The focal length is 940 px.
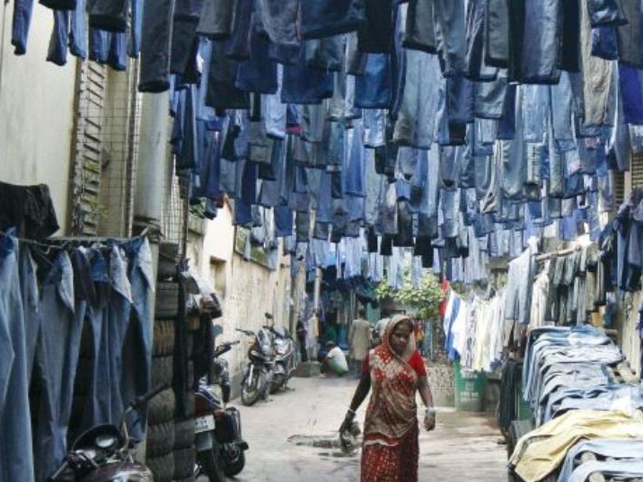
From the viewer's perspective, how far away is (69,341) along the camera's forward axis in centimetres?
584

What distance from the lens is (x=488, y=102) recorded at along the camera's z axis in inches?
245

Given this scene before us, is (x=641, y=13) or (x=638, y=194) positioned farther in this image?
(x=638, y=194)

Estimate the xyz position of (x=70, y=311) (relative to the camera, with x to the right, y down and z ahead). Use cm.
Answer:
(-153, 43, 578)

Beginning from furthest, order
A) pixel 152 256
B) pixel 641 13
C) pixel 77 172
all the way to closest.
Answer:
pixel 77 172 > pixel 152 256 > pixel 641 13

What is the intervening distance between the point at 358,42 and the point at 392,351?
2.73 m

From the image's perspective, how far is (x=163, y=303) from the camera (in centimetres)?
750

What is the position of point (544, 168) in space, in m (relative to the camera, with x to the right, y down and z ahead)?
(2.00, -0.65, 8.43)

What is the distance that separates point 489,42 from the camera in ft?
16.3

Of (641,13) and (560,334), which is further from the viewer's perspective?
(560,334)

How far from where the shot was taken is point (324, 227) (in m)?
11.5

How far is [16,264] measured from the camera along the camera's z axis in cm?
501

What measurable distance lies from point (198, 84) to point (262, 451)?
6.14 meters

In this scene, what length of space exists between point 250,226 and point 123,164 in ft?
8.89

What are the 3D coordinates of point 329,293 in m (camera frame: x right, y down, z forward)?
(0.29, 1.97, 35.69)

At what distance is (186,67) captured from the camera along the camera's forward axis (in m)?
5.43

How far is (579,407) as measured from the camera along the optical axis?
24.8ft

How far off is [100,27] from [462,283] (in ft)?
47.6

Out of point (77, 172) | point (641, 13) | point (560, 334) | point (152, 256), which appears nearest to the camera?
point (641, 13)

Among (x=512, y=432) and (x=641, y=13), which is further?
(x=512, y=432)

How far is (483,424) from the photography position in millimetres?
15831

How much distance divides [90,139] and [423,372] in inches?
155

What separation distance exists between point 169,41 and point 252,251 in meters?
16.4
